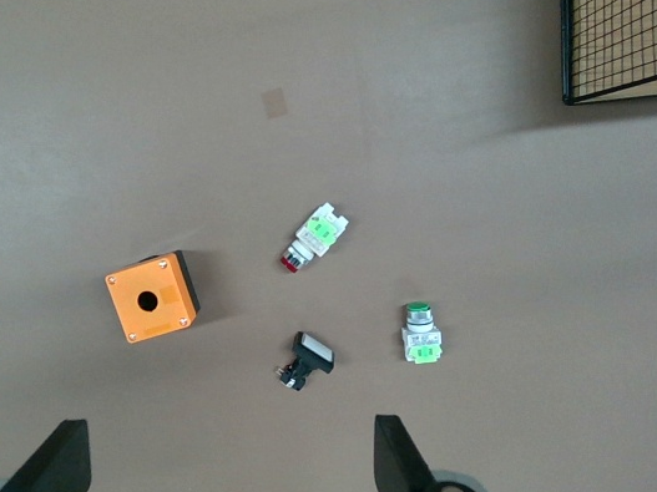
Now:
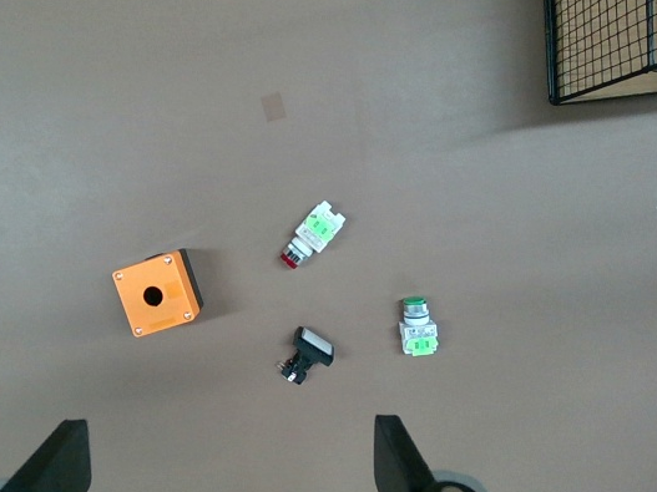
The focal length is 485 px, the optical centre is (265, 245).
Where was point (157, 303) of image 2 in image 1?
[152, 308]
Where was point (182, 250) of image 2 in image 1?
[178, 253]
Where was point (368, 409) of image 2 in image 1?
[368, 415]
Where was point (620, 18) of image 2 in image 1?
[645, 15]
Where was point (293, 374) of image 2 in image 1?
[292, 380]
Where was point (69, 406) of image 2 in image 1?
[65, 407]
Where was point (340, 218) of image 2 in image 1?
[343, 221]
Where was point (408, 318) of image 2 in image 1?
[411, 324]
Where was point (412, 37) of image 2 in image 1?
[421, 32]
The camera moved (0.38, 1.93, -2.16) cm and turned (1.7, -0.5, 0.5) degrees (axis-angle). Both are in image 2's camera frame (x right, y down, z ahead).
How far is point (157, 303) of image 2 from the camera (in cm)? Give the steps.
Match in image 1: (152, 308)
Lens distortion: small
With the camera's turn undone = (152, 308) rotated by (-1.7, 0.5, -0.5) degrees = (157, 324)
Shift in y = 324 - 303 = 21 px
Pixels from centre = 324 - 245 = 79 px
Depth = (focal length * move down - pixels from centre * move ahead) / shift = (485 * 1.93 - 79 * (-2.16)) / 21 = (936.05 - (-170.64)) / 21 = 1106.69 / 21 = 52.7 cm
